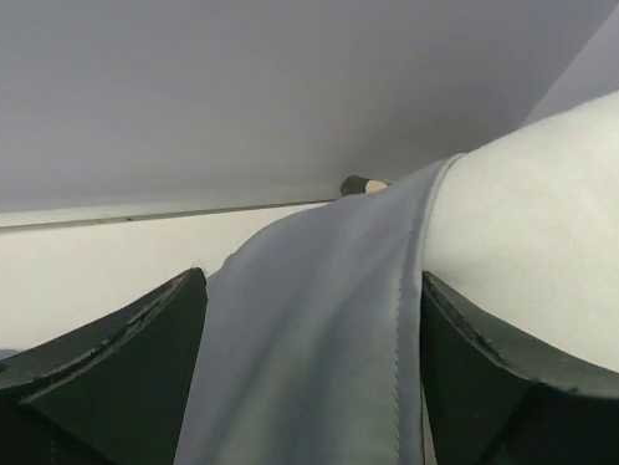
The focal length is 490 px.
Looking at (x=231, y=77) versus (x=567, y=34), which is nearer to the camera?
(x=231, y=77)

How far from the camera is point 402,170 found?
855 mm

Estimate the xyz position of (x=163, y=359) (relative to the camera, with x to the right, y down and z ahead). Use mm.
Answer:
(-33, 29, 112)

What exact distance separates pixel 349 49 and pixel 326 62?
0.107 ft

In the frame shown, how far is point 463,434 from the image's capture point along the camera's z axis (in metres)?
0.094

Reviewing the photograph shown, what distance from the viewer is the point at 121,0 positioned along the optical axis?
44.5cm

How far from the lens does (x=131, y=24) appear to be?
46.7cm

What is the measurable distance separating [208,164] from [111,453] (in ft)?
1.984

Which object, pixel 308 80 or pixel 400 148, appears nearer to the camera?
pixel 308 80

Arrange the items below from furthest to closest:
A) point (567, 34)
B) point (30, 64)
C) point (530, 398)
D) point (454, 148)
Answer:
point (454, 148)
point (567, 34)
point (30, 64)
point (530, 398)

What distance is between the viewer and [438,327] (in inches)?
4.39

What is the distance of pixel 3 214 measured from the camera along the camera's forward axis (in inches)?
23.86

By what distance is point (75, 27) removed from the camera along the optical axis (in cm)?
45.2

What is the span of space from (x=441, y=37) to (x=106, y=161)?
0.449 m

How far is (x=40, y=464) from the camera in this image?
67 millimetres

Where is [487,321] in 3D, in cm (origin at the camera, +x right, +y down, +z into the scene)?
(3.7, 1.8, 10.0)

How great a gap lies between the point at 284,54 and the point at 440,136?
13.86 inches

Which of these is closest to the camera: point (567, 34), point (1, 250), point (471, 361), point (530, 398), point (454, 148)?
point (530, 398)

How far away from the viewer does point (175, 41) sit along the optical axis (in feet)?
1.632

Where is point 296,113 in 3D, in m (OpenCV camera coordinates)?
(-0.017, -0.157, 0.645)

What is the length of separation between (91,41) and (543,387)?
514mm

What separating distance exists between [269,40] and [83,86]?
199mm

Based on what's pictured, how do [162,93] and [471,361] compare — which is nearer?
[471,361]
